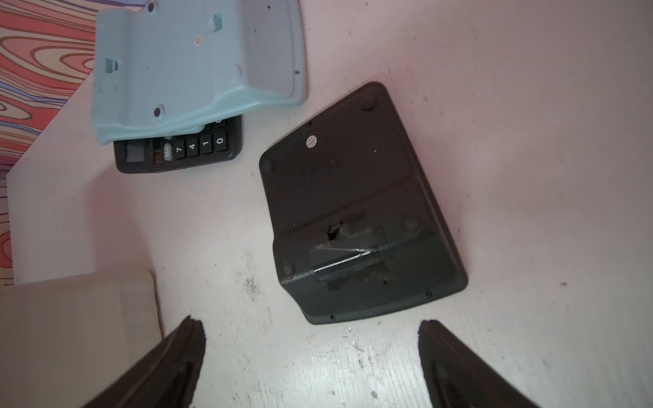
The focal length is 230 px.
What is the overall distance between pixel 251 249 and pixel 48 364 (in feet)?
0.604

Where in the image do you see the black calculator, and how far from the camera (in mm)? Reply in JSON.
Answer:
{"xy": [356, 212], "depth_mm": 147}

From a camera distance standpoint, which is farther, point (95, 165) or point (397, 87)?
point (95, 165)

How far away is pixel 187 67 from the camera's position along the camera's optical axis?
0.194 meters

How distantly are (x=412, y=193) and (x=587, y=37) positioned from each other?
0.120 m

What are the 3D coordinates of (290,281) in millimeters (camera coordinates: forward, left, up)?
(163, 18, -52)

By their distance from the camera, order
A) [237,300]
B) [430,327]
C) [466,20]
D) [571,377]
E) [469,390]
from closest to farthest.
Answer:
[469,390] → [430,327] → [571,377] → [466,20] → [237,300]

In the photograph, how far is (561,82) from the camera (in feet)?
0.419

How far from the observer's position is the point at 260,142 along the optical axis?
222mm

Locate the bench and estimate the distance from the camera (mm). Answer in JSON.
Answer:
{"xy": [530, 140], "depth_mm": 133}

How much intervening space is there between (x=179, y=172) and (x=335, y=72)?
8.25 inches

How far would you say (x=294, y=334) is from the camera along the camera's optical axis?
20.2 cm

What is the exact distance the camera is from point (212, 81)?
7.15 inches

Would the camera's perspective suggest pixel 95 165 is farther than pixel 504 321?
Yes

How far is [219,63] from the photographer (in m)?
0.176

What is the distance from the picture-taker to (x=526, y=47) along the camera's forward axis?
134 mm

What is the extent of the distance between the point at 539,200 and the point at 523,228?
0.017m

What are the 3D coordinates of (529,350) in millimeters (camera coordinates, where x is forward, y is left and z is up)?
(133, -125, -79)

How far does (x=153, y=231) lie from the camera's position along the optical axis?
0.975ft
